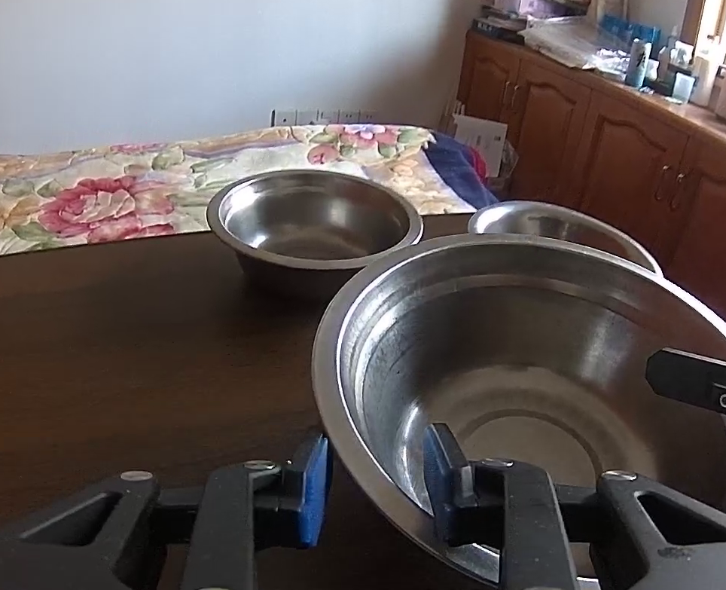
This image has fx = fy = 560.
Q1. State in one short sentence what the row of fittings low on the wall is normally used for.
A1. They are used to plug in electrical devices.

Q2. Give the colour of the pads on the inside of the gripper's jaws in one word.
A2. Blue

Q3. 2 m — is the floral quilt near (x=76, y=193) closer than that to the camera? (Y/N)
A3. Y.

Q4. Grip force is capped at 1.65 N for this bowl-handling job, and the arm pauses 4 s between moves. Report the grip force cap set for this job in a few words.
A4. 1.65 N

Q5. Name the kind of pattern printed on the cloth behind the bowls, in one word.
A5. Floral

